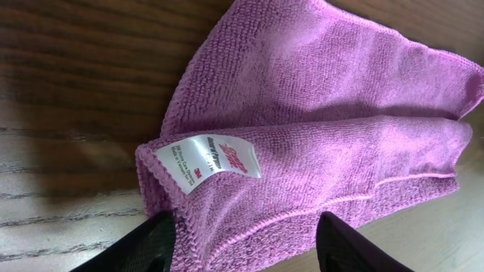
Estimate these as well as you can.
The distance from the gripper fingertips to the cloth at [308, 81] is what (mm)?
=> The cloth at [308, 81] is located 81 millimeters from the end effector's fingertips.
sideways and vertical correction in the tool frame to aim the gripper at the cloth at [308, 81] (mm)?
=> The sideways and vertical offset from the gripper's axis to the cloth at [308, 81] is 35 millimeters to the right and 40 millimeters up.
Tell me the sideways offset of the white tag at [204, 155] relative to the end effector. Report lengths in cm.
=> The left/right gap between the gripper fingers and the white tag at [204, 155] measures 1.4 centimeters to the left.
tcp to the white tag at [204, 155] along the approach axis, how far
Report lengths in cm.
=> The forward distance from the fingertips along the approach axis to the white tag at [204, 155] is 1.1 centimeters.
